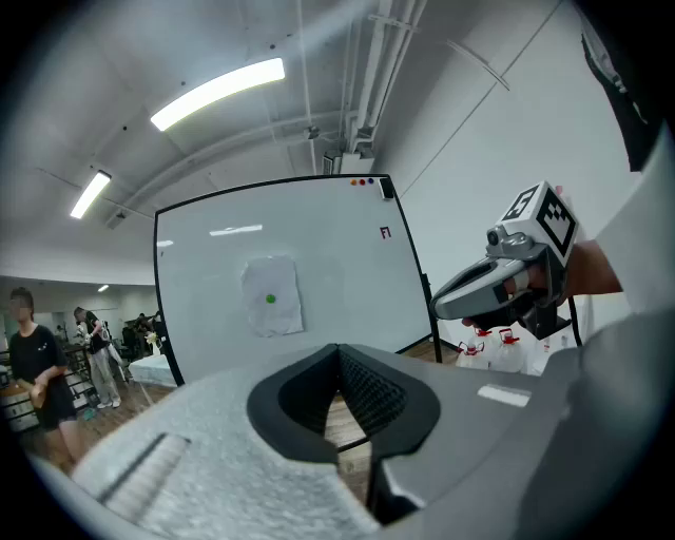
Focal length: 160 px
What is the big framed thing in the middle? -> It is a whiteboard with a dark frame.
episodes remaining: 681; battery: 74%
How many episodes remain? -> 681 episodes
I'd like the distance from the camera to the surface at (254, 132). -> 168.5 cm.
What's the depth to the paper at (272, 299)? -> 58.1 cm.
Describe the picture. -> A fisheye view from a gripper shows a whiteboard with a white sheet and a green dot on it, a hand holding another gripper with a marker cube on the right, and people in the room on the left.
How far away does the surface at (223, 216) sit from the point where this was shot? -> 57.5 cm.
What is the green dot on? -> A white sheet on the whiteboard
